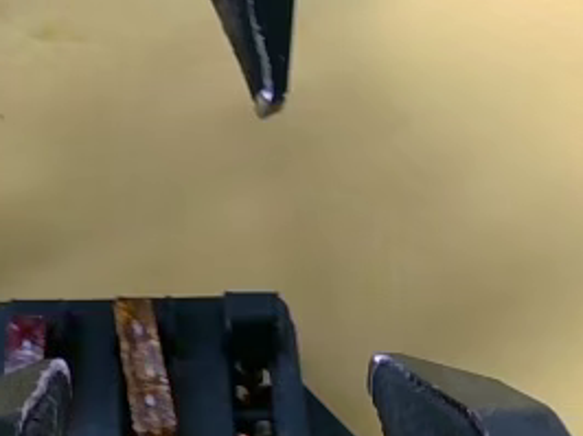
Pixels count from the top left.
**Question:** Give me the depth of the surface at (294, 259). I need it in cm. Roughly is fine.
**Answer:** 16 cm

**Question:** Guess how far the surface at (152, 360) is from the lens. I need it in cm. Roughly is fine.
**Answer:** 11 cm

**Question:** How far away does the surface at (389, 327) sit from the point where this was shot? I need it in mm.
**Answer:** 150 mm

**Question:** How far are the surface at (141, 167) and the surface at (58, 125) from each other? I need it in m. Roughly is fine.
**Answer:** 0.02 m

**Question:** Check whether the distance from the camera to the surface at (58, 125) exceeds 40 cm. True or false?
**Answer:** false

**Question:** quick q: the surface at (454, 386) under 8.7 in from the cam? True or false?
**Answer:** true

